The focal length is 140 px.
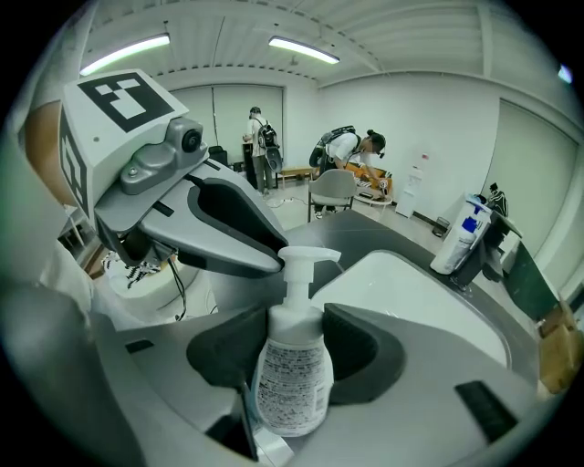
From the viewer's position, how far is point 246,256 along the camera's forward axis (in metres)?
0.092

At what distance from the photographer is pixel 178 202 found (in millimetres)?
74

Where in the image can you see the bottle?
[294, 374]

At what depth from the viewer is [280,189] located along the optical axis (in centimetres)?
326.5

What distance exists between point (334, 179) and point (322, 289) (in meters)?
1.191

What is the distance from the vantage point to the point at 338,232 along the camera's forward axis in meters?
0.367

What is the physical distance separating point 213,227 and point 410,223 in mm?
2951

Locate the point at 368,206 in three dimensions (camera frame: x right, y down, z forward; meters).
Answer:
(1.131, -0.446, 1.964)

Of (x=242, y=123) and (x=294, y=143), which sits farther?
(x=294, y=143)

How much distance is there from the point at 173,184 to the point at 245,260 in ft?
0.246

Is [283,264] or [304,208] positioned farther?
[304,208]

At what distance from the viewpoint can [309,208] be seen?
1.816 m

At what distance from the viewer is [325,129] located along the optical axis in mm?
3262

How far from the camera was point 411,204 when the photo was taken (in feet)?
6.934

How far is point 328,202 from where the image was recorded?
1.448 metres

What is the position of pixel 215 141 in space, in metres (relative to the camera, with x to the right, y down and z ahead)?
(-1.878, -2.224, 2.638)

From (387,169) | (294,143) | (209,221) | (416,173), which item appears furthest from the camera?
(294,143)

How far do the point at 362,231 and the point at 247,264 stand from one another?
0.365 meters
